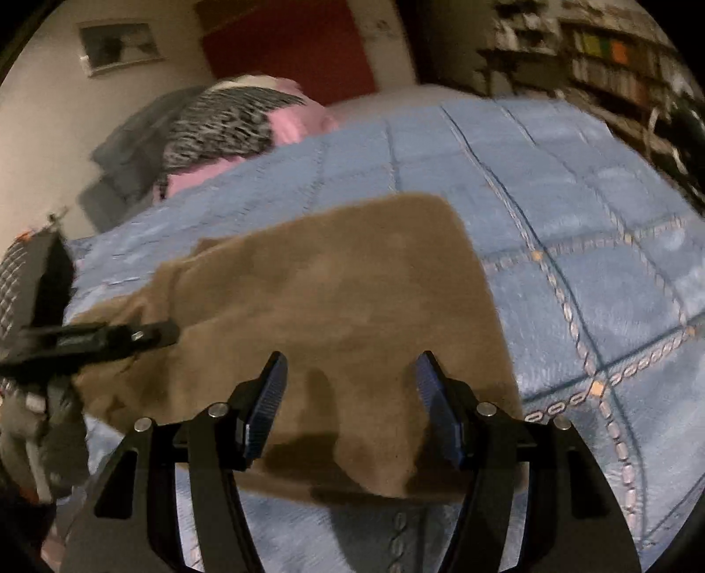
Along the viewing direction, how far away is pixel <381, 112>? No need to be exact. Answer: ~144cm.
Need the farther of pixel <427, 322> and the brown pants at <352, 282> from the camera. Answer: The brown pants at <352, 282>.
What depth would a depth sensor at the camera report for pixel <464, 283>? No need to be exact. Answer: ~15cm.
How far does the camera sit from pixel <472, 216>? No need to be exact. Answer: ~26cm.
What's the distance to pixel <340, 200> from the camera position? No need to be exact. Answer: ~37cm.
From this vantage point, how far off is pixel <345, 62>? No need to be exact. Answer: ~241cm.
